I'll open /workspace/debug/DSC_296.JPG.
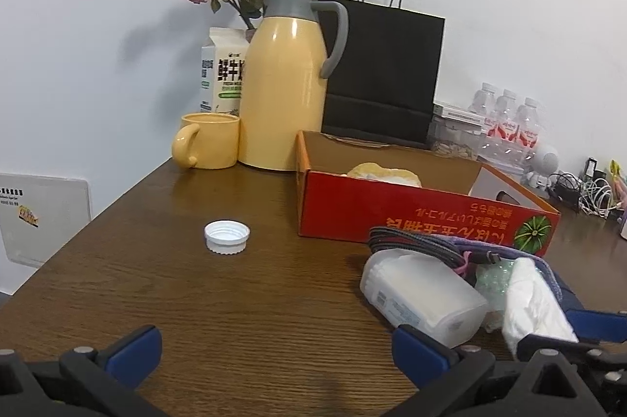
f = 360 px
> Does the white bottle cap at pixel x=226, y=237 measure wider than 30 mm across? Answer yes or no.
Yes.
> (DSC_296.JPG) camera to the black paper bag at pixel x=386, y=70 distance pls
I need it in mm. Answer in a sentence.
Seen from the camera, the black paper bag at pixel x=386, y=70 lies at a depth of 617 mm.
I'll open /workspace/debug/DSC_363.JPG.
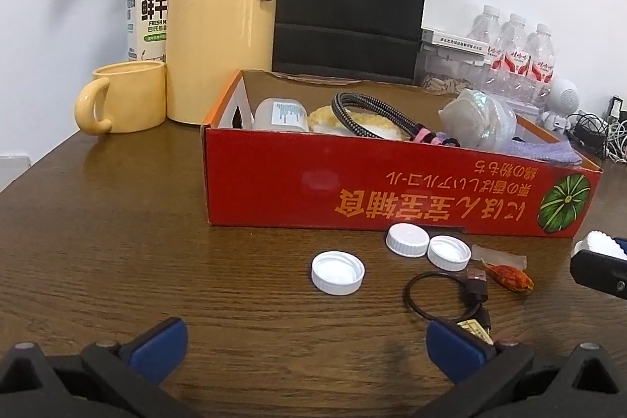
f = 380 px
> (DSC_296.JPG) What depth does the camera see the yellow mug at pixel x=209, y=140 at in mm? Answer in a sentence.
From the look of it, the yellow mug at pixel x=209, y=140 is 527 mm from the camera.
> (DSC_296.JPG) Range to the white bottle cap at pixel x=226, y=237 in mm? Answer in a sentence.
The white bottle cap at pixel x=226, y=237 sits 325 mm from the camera.
